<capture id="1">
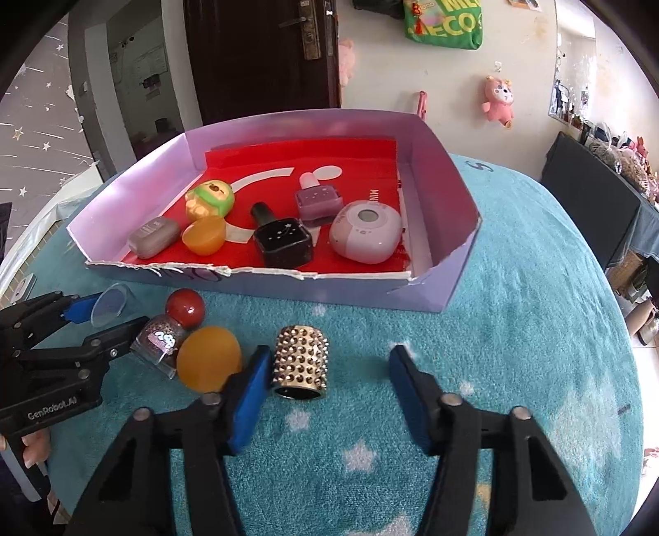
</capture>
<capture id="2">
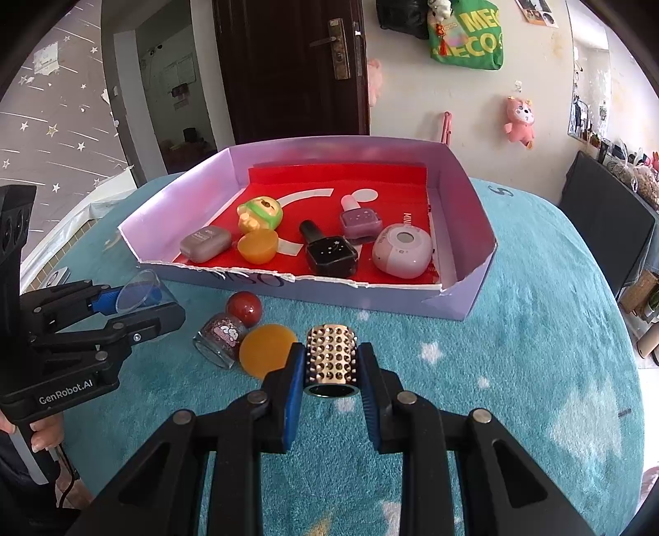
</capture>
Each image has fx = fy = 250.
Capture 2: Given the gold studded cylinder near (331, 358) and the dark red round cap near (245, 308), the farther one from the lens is the dark red round cap.
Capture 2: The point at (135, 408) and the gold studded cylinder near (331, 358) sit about 6 inches from each other.
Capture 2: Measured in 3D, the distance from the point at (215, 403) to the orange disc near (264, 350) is 2 inches.
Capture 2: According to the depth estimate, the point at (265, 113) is 37 inches from the camera.
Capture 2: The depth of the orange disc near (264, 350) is 5 inches.
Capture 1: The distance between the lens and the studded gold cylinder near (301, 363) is 4 inches.
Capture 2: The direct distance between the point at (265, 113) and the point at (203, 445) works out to 50 inches.
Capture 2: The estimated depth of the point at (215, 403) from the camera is 5 inches.
